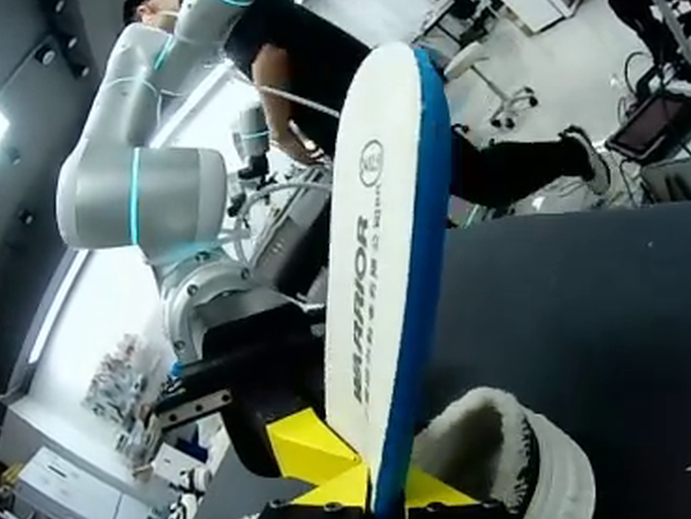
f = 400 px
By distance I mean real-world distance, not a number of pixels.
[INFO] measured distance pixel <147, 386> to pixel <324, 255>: 411 centimeters
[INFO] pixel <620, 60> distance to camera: 169 centimeters
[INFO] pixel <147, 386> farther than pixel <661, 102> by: 356 centimeters
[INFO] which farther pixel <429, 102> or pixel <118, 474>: Pixel <118, 474>
